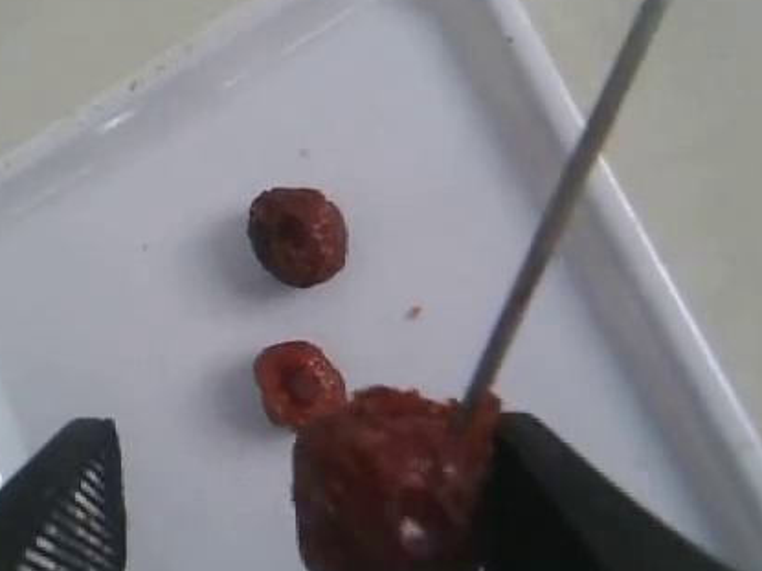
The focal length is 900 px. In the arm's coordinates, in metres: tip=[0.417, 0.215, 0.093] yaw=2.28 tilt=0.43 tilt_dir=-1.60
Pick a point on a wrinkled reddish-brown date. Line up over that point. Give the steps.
Wrinkled reddish-brown date: pixel (388, 481)
Going straight down, the gripper lands at: (304, 484)
Gap right in the picture ≈ 0.013 m
Gap up in the picture ≈ 0.006 m
Picture right, in the arm's axes = (cos(yaw), sin(yaw)) = (cos(2.28), sin(2.28)) = (-0.651, 0.759)
Picture up, in the arm's axes = (-sin(yaw), cos(yaw)) = (-0.759, -0.651)
Move = gap right × picture right + gap up × picture up = 0.013 × (-0.651, 0.759) + 0.006 × (-0.759, -0.651) = (-0.013, 0.006) m
New position = tip + move = (0.417, 0.215) + (-0.013, 0.006) = (0.404, 0.221) m
Distance to move = √((-0.013)² + 0.006²) = 0.014 m
Already lined up (within 0.02 m)? 0.014 < 0.02, so yes
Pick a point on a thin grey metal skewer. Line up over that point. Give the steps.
Thin grey metal skewer: pixel (582, 156)
Going straight down, the gripper lands at: (304, 484)
Gap right in the picture ≈ 0.033 m
Gap up in the picture ≈ 0.045 m
Picture right, in the arm's axes = (cos(yaw), sin(yaw)) = (cos(2.28), sin(2.28)) = (-0.651, 0.759)
Picture up, in the arm's axes = (-sin(yaw), cos(yaw)) = (-0.759, -0.651)
Move = gap right × picture right + gap up × picture up = 0.033 × (-0.651, 0.759) + 0.045 × (-0.759, -0.651) = (-0.056, -0.004) m
New position = tip + move = (0.417, 0.215) + (-0.056, -0.004) = (0.361, 0.211) m
Distance to move = √((-0.056)² + (-0.004)²) = 0.056 m
Already lined up (within 0.02 m)? 0.056 ≥ 0.02, so no
